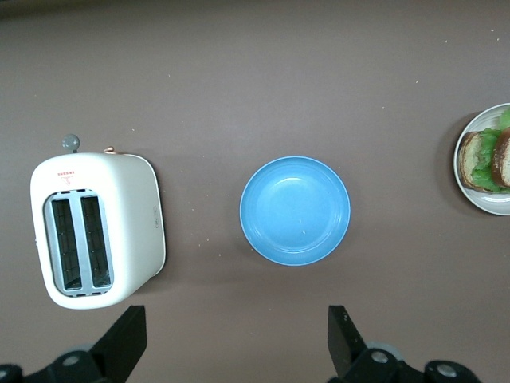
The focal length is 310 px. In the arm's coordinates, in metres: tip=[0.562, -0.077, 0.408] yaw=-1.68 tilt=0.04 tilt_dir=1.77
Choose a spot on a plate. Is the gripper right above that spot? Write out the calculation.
Plate: pixel (295, 209)
Going straight down, the gripper lands at: (260, 206)
Offset right in the picture ≈ 0.064 m
Offset up in the picture ≈ -0.006 m
Picture right, in the arm's axes = (cos(yaw), sin(yaw)) = (cos(-1.68), sin(-1.68)) = (-0.109, -0.994)
Picture up, in the arm's axes = (-sin(yaw), cos(yaw)) = (0.994, -0.109)
Move = offset right × picture right + offset up × picture up = 0.064 × (-0.109, -0.994) + (-0.006) × (0.994, -0.109) = (-0.013, -0.063) m
New position = tip + move = (0.562, -0.077) + (-0.013, -0.063) = (0.549, -0.140) m
Length of the move = √((-0.013)² + (-0.063)²) = 0.064 m
Lined up (within 0.02 m)? 0.064 ≥ 0.02, so no
